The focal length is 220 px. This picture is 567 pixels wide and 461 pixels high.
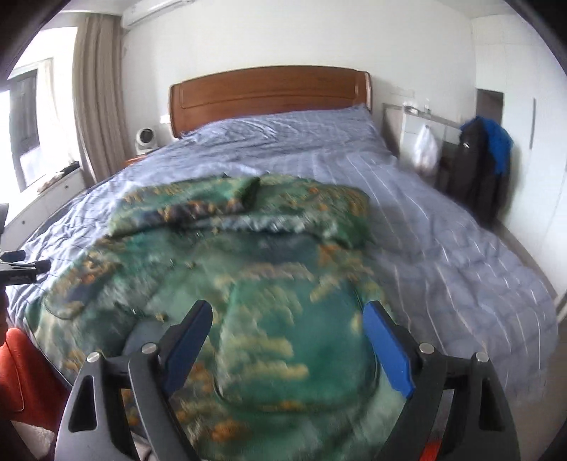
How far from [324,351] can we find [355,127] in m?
1.677

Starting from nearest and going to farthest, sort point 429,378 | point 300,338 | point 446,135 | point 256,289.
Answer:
point 429,378 < point 300,338 < point 256,289 < point 446,135

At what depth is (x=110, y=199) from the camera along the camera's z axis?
0.592 meters

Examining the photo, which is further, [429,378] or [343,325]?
[343,325]

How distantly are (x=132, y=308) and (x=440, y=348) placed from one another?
1.214 feet

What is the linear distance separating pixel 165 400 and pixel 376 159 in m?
0.976

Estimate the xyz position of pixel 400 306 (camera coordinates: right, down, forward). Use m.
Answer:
(0.145, 0.077, 0.240)

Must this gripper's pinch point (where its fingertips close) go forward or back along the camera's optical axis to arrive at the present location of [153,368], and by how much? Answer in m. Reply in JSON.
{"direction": "back", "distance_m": 0.075}

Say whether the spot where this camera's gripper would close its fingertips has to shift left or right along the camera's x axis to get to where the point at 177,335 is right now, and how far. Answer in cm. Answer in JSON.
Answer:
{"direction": "left", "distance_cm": 4.4}

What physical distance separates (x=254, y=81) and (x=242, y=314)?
1990mm

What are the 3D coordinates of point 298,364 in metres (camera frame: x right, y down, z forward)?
(0.010, 0.098, 0.159)

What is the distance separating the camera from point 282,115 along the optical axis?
154.4cm

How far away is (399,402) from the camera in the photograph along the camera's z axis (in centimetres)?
12.0

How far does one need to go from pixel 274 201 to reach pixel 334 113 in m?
1.574

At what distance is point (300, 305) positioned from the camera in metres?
0.209

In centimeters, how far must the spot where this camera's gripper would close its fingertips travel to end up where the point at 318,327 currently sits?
7.5

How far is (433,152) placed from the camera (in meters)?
1.345

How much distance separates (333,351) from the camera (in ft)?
0.545

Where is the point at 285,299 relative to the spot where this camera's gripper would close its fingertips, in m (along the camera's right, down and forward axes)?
(-0.001, 0.019, 0.088)

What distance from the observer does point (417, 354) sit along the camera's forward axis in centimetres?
6.4

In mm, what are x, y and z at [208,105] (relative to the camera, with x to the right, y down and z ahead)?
(-710, -1279, 1611)

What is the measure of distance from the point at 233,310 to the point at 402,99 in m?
2.302

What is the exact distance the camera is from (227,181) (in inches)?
17.82

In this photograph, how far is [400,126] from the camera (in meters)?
1.420

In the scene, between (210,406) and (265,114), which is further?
(265,114)

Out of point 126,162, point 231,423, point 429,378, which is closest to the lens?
point 429,378

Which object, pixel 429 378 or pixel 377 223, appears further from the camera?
pixel 377 223
